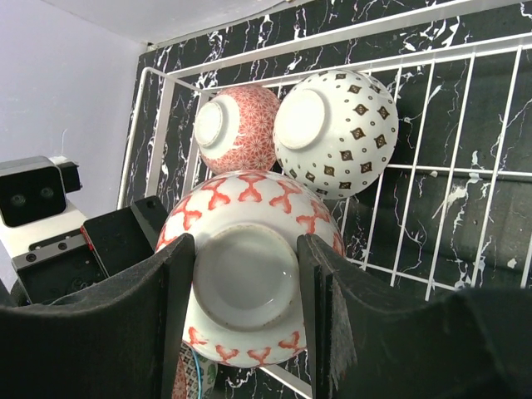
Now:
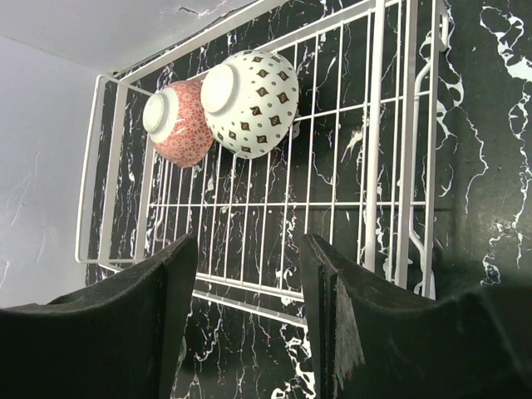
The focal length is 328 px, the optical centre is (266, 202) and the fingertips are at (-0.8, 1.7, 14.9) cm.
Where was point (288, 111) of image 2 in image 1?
[382, 157]
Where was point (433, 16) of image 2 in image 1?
out of view
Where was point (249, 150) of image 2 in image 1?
[326, 193]
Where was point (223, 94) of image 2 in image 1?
[309, 131]
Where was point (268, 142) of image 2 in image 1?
[350, 188]
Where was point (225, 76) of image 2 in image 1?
[313, 107]
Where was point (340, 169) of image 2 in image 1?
[430, 227]
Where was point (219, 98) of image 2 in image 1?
[303, 134]
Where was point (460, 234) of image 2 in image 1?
out of view
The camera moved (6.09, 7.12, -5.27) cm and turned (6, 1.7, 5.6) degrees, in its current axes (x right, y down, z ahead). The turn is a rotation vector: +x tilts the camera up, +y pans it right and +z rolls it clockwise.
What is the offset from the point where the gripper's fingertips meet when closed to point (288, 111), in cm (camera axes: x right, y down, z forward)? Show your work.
Same point in image 1: (382, 157)
Lens distortion: small
With the camera's turn undone = (382, 157) rotated by (-6, -1.7, -5.6) degrees = (367, 181)
Parallax in x = 367 - 288 = 79 px
Pixels from centre = 367 - 266 = 101 px
Depth = (focal length * move right - pixels from centre * move ahead) / parallax = (328 * 6.09 - 101 * (-5.27)) / 79 = (1997.52 - (-532.27)) / 79 = 2529.79 / 79 = 32.0 cm
Right of the camera = (x - centre x) * depth / focal length = (288 - 266) * 32.0 / 328 = 2.1 cm
Down from the camera = (y - centre y) * depth / focal length = (111 - 202) * 32.0 / 328 = -8.9 cm
Offset = (right, down, depth) - fingertips = (2.1, -8.9, 32.0) - (-0.8, 1.7, 14.9) = (2.9, -10.6, 17.1) cm
Is that point where the fingertips would close? no
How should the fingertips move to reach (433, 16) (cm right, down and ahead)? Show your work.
Same point in image 1: out of view, so can't triangulate
Depth by eye ≈ 27.6 cm
Right of the camera ≈ 14.2 cm
Down from the camera ≈ -15.9 cm
Offset = (right, down, depth) - fingertips = (14.2, -15.9, 27.6) - (-0.8, 1.7, 14.9) = (15.0, -17.6, 12.7) cm
Is that point where the fingertips would close? no
